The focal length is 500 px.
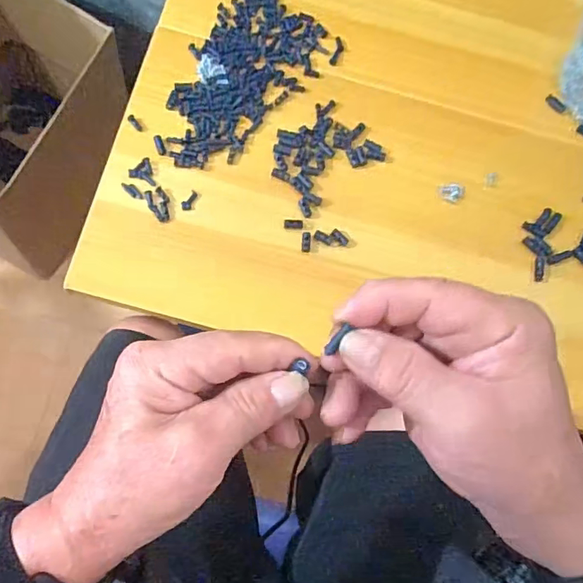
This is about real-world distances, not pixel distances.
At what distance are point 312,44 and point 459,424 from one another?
1.570ft

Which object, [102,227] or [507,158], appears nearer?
[102,227]

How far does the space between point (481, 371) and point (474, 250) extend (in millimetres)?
330

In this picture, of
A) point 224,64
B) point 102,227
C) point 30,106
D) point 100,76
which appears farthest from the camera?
point 30,106

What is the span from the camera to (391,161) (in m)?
0.534

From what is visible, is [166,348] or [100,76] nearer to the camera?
[166,348]

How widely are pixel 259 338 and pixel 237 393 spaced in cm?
2.6

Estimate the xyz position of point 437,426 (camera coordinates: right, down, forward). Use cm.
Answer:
(5.7, 5.6, 19.9)

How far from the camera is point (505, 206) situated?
21.17 inches

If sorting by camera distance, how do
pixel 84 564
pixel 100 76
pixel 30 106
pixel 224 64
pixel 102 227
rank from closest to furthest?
pixel 84 564 → pixel 102 227 → pixel 224 64 → pixel 100 76 → pixel 30 106

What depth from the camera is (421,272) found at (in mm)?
498

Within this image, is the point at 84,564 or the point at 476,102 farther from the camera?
the point at 476,102

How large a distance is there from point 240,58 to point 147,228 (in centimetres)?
20.2

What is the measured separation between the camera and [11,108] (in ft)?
3.304

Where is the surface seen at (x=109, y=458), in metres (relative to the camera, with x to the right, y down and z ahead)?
(-0.075, 0.069, 0.189)

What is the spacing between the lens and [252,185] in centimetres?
50.2

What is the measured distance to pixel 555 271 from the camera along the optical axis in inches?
20.66

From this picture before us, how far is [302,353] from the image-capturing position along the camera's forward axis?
0.738 feet

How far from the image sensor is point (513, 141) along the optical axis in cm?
56.7

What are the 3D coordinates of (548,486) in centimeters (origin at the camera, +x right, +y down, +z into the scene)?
(10.3, 8.1, 20.4)

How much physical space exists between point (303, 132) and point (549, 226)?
0.845 ft

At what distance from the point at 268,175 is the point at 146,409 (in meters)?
0.351

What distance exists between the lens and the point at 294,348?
226 millimetres
